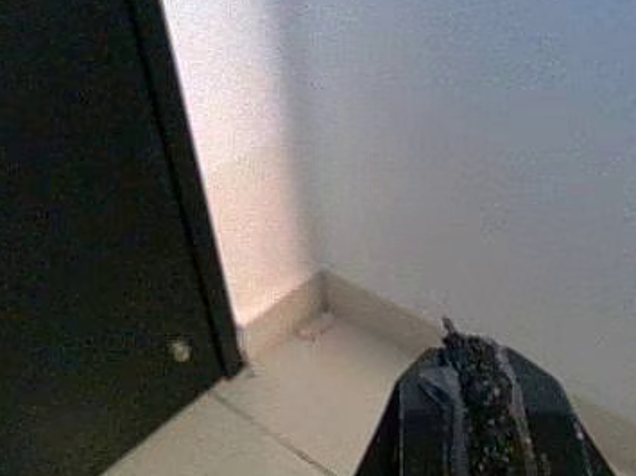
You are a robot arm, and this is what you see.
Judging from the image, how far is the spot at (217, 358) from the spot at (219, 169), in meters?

0.287 m.

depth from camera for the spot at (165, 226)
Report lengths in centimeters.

91.4 cm.

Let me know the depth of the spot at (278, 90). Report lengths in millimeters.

975 mm.

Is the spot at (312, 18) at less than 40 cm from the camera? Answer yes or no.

No.

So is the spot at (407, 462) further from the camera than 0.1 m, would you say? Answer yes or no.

No.

